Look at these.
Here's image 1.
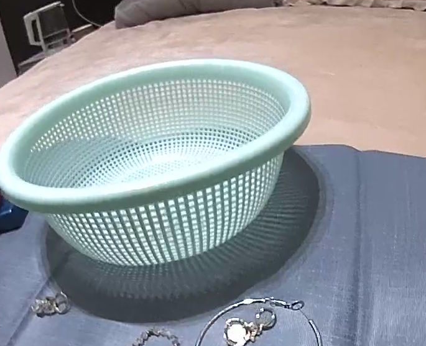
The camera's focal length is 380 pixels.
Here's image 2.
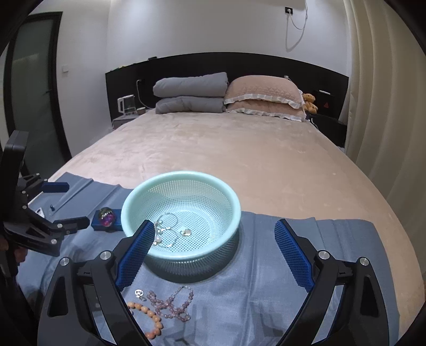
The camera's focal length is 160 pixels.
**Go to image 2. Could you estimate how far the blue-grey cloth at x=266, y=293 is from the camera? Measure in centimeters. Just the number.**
20.2

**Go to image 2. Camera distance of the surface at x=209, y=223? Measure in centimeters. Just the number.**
32.9

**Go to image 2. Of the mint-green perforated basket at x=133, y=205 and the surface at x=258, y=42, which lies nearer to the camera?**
mint-green perforated basket at x=133, y=205

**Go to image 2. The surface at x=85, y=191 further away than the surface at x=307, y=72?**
no

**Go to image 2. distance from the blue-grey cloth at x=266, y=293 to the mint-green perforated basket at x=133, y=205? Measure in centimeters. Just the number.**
27.5

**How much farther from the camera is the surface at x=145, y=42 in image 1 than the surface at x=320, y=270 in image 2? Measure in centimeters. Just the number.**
84.7

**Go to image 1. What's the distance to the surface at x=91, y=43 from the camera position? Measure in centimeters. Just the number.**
116.1

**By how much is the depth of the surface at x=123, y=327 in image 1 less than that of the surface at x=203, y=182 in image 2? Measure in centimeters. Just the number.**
15.0

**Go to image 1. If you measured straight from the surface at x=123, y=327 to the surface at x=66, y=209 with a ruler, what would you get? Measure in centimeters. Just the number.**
7.6

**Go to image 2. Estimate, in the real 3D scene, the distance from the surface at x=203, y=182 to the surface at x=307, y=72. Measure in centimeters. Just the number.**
164.3

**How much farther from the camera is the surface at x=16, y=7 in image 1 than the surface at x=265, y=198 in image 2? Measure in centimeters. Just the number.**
148.7

